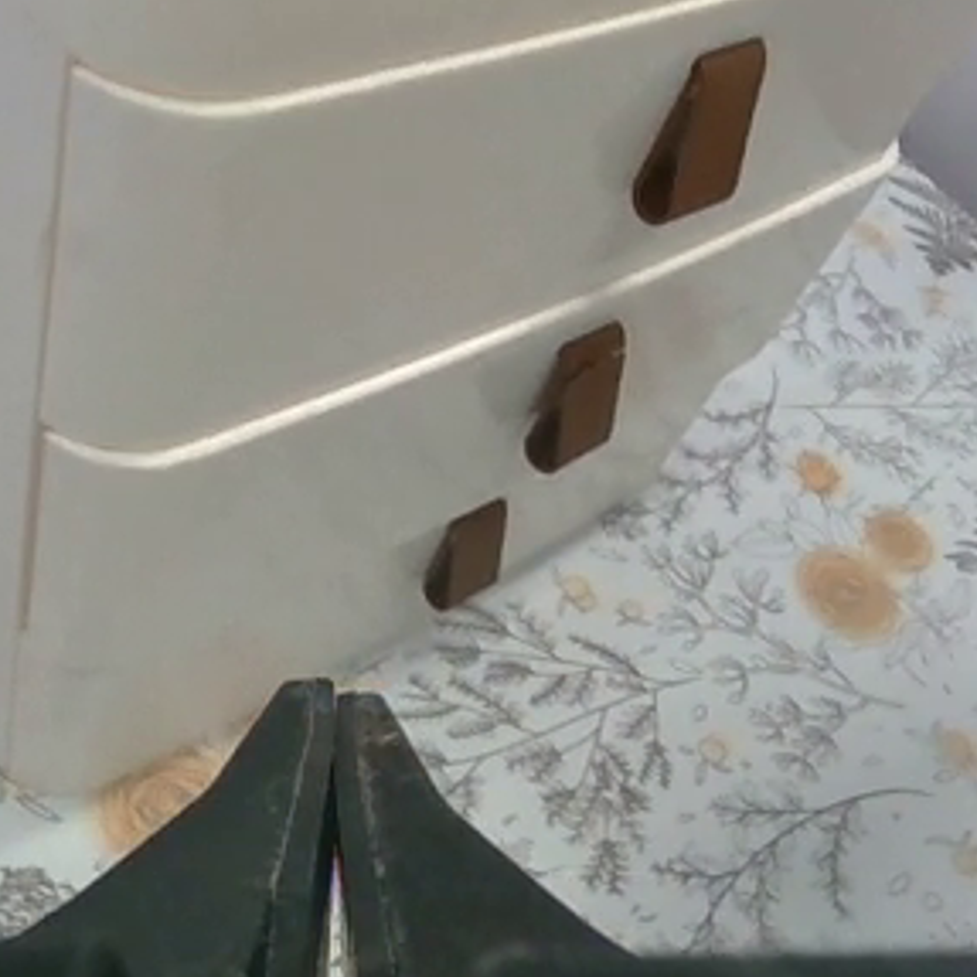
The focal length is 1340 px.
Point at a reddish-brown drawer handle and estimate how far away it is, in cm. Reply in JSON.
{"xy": [692, 168], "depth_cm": 26.9}
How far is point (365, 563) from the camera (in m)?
0.353
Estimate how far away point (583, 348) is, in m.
0.315
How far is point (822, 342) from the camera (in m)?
0.562
